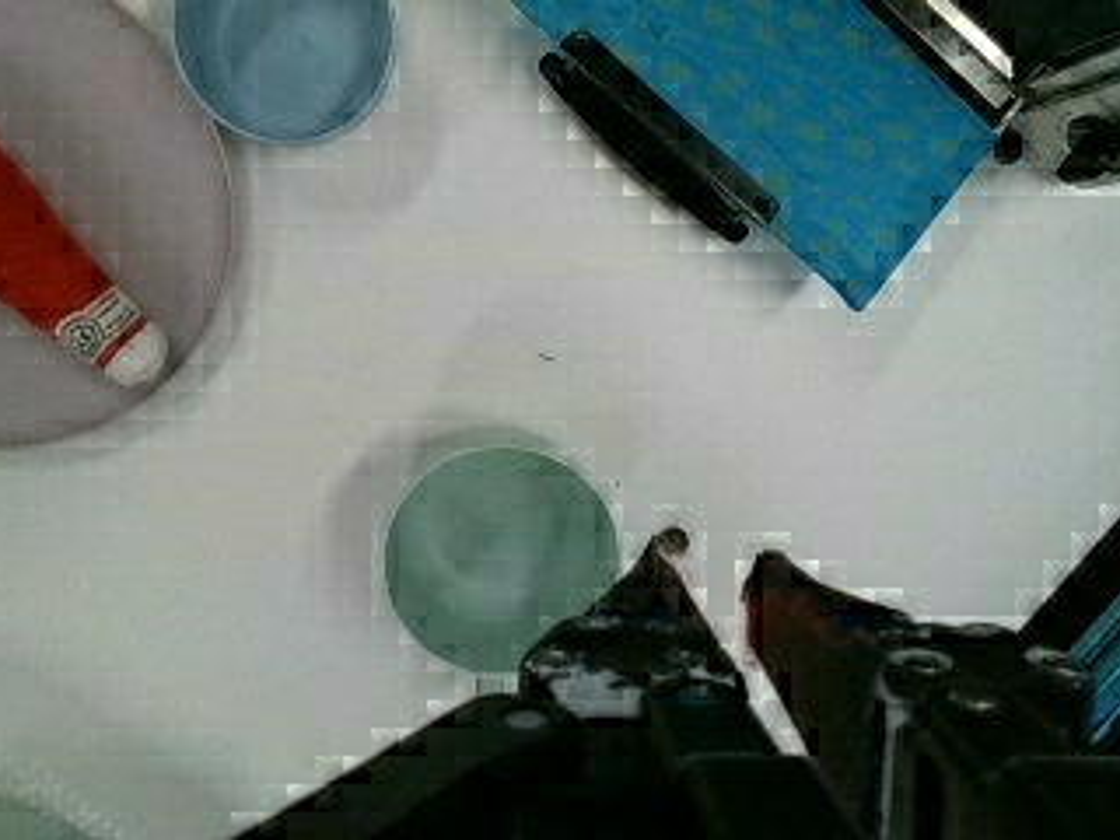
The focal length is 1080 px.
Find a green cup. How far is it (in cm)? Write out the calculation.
Position in the image: (498, 551)
Opposite edges: (413, 634), (574, 473)
Size in the image = √((574 − 413)² + (634 − 473)²) = 228 px
True size ≈ 9.4 cm
Distance from the camera = focal length × true size ÷ size in the image = 1080 × 9.4 ÷ 228 = 44.5 cm
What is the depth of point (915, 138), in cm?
44.0
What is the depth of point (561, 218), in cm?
44.8
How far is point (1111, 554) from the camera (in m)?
0.51
